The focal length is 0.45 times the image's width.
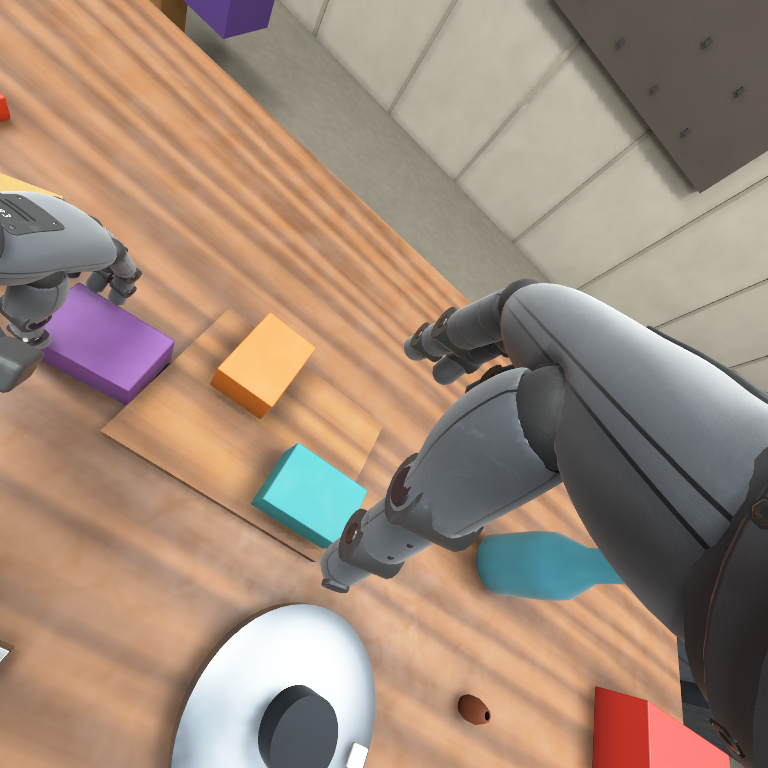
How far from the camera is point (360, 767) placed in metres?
0.350

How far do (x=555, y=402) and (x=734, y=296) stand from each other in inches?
130.41

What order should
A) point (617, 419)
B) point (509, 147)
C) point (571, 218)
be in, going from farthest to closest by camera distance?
1. point (571, 218)
2. point (509, 147)
3. point (617, 419)

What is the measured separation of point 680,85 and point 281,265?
240.9 cm

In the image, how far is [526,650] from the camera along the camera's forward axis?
0.551 metres

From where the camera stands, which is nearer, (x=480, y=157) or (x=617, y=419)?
(x=617, y=419)

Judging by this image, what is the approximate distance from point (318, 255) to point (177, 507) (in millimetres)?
422

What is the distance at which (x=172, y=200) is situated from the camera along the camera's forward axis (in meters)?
0.504

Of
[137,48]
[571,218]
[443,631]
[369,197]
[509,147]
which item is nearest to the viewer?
[443,631]

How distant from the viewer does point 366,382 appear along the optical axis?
1.869 ft

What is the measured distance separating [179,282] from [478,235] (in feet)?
7.837

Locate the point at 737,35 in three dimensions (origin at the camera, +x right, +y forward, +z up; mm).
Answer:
(1567, 1644, 1545)

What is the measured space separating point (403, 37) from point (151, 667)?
2.901 meters

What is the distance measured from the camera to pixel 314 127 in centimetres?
197.5

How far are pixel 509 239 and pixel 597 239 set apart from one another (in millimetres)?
572

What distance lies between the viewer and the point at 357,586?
1.481ft

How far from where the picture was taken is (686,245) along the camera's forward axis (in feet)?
7.672

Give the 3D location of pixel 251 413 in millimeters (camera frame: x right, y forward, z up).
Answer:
(-157, 440, -35)

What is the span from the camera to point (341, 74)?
2.305 m

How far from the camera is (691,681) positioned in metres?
1.579

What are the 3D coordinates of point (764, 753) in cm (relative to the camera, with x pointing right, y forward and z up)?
(3.9, 3.8, -3.8)

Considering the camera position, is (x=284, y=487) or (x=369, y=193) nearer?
(x=284, y=487)

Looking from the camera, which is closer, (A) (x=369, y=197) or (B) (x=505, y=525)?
(B) (x=505, y=525)
